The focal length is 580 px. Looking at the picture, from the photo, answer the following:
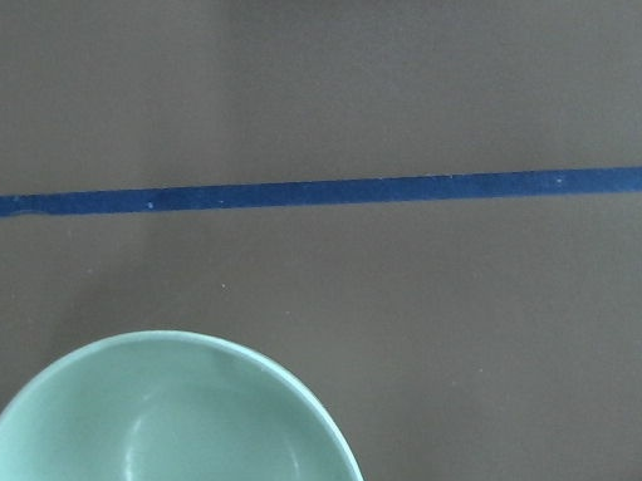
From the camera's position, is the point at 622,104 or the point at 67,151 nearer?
the point at 622,104

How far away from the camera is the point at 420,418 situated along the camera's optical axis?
23.5cm

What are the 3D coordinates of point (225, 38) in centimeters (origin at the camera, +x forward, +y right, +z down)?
(24.5, -4.0, -8.6)

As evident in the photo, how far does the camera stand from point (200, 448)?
23.4 centimetres

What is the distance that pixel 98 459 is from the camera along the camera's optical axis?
23.1 cm

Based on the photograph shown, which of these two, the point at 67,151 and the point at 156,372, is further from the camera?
the point at 67,151

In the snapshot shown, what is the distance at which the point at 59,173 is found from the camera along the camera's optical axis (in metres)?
0.25

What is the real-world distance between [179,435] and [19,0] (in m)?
0.20

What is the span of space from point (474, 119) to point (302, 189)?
0.08m

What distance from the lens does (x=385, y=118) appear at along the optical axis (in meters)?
0.24

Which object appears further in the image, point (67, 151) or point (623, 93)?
point (67, 151)

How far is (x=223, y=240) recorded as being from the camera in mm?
244

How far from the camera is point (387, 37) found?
23.9cm

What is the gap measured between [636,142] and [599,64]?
3.4 cm

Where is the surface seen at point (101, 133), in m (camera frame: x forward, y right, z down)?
(0.249, -0.094, -0.046)

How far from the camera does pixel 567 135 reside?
23.2 cm

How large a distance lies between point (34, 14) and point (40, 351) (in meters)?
0.15

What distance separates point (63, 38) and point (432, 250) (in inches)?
7.21

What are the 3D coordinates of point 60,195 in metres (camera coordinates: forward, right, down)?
(0.250, -0.112, -0.020)

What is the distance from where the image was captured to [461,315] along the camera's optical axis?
0.23m

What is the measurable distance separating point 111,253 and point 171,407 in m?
0.07
